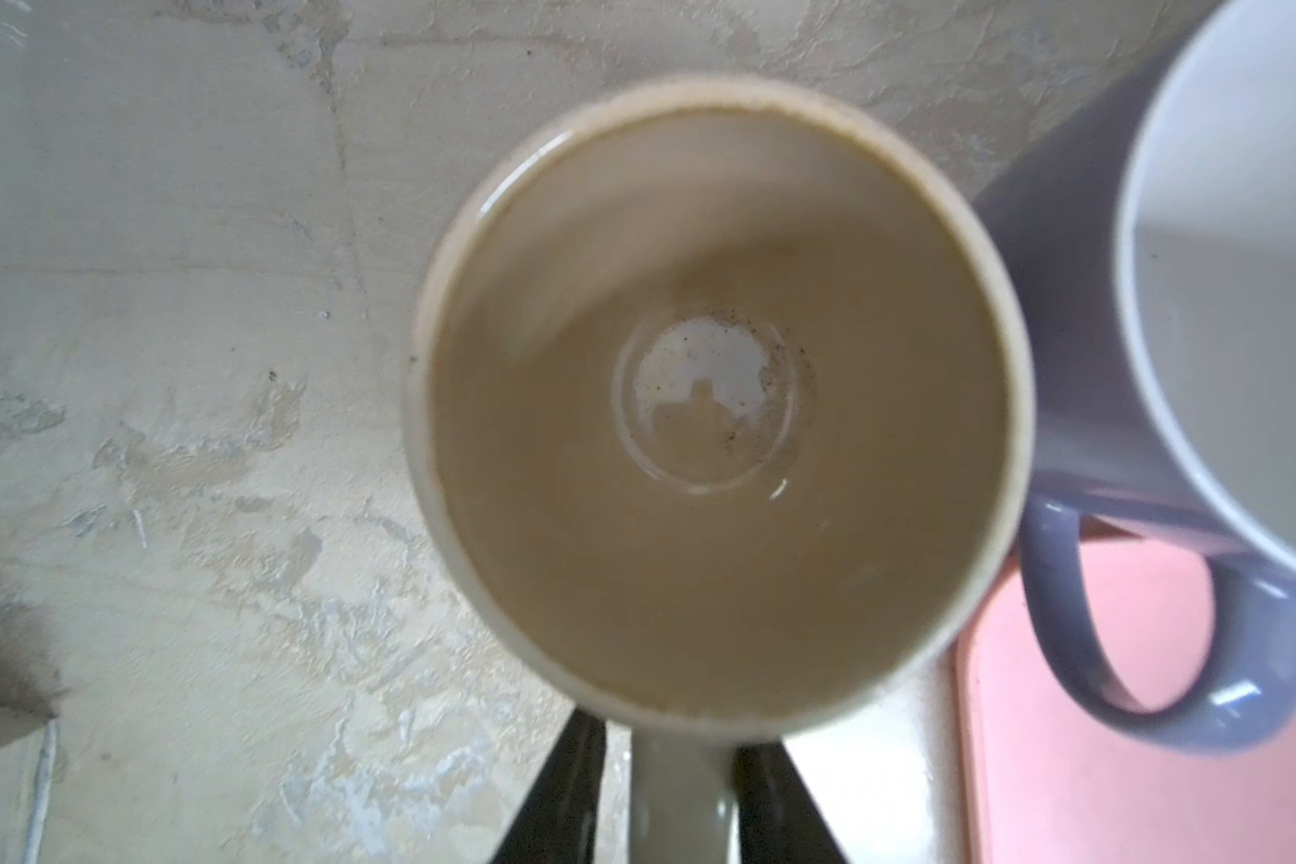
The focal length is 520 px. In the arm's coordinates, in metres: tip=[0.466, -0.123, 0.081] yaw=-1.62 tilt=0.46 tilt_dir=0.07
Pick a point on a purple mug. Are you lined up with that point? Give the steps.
Purple mug: at (1081, 433)
Going straight down, the gripper lands at: (663, 684)
Gap right in the picture ≈ 0.068 m
Gap up in the picture ≈ 0.042 m
Picture right, in the arm's axes = (cos(yaw), sin(yaw)) = (cos(-1.62), sin(-1.62)) = (-0.049, -0.999)
Picture up, in the arm's axes = (-sin(yaw), cos(yaw)) = (0.999, -0.049)
Move = gap right × picture right + gap up × picture up = 0.068 × (-0.049, -0.999) + 0.042 × (0.999, -0.049) = (0.039, -0.070) m
Target = tip + move = (0.466, -0.123) + (0.039, -0.070) = (0.505, -0.193) m
Length of the move = √(0.039² + (-0.070)²) = 0.080 m
Lined up (within 0.02 m)? 0.080 ≥ 0.02, so no
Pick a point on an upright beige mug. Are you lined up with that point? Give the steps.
Upright beige mug: at (711, 402)
Going straight down, the gripper lands at: (663, 684)
Gap right in the picture ≈ 0.011 m
Gap up in the picture ≈ 0.046 m
Picture right, in the arm's axes = (cos(yaw), sin(yaw)) = (cos(-1.62), sin(-1.62)) = (-0.049, -0.999)
Picture up, in the arm's axes = (-sin(yaw), cos(yaw)) = (0.999, -0.049)
Move = gap right × picture right + gap up × picture up = 0.011 × (-0.049, -0.999) + 0.046 × (0.999, -0.049) = (0.045, -0.013) m
Target = tip + move = (0.466, -0.123) + (0.045, -0.013) = (0.511, -0.136) m
Length of the move = √(0.045² + (-0.013)²) = 0.047 m
Lined up (within 0.02 m)? 0.047 ≥ 0.02, so no
